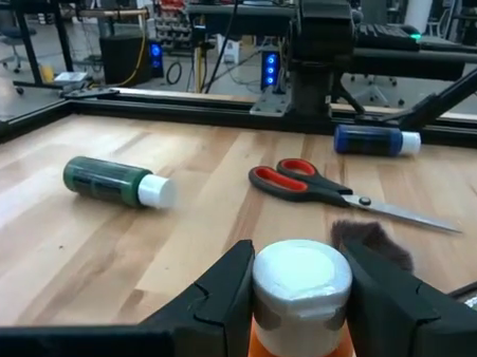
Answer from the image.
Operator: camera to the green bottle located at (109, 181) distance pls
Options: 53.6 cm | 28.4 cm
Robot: 28.4 cm
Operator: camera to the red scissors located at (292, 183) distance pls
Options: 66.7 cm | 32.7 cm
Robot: 32.7 cm
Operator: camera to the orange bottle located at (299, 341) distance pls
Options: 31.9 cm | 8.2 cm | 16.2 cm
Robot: 8.2 cm
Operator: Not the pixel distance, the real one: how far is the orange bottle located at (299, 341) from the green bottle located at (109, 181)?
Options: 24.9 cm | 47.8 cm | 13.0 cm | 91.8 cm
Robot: 24.9 cm
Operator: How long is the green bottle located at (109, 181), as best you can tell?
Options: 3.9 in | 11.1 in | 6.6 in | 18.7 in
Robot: 3.9 in
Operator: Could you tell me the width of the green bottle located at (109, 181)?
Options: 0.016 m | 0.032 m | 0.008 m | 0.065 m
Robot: 0.032 m
